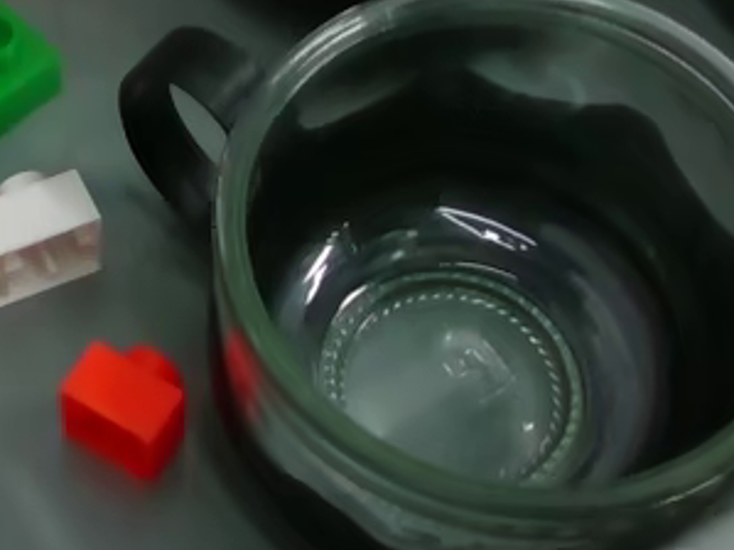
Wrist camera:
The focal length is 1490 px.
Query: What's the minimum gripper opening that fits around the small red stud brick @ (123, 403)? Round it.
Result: ~2 centimeters
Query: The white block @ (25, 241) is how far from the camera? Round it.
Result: ~22 centimeters
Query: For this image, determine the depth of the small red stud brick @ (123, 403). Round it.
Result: ~21 centimeters
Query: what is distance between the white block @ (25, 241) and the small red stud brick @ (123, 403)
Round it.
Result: ~3 centimeters
